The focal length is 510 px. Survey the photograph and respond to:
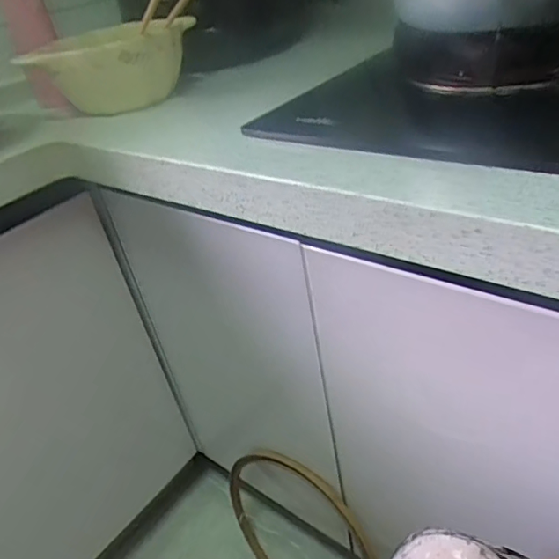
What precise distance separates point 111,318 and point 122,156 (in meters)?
0.515

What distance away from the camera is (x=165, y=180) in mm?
511

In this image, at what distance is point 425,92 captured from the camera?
512mm

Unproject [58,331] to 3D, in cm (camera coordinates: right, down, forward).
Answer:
(-41.3, 9.7, 96.7)

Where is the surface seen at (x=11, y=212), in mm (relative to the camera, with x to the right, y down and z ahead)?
(-336, -84, 648)

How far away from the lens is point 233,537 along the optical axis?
1004 mm

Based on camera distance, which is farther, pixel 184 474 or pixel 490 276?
pixel 184 474

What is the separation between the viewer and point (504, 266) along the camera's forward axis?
322 mm

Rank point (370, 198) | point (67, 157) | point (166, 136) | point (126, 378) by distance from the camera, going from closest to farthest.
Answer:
point (370, 198), point (67, 157), point (166, 136), point (126, 378)

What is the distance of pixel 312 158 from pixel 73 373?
75.2 centimetres

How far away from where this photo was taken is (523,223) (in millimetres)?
301

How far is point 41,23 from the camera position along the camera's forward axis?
679 mm

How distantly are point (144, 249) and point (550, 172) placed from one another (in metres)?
0.524

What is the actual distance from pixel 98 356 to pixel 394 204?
0.806 metres

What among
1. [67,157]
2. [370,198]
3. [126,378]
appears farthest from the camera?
[126,378]

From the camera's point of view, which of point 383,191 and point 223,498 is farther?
point 223,498

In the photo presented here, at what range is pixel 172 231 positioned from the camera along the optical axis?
2.111ft

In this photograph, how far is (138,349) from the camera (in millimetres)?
1004

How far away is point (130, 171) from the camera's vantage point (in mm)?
537

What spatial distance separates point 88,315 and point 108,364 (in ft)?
0.350

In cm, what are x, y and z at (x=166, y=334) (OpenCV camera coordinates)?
(-17.8, 8.8, 81.3)

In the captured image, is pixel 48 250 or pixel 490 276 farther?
pixel 48 250

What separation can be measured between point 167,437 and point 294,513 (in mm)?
297
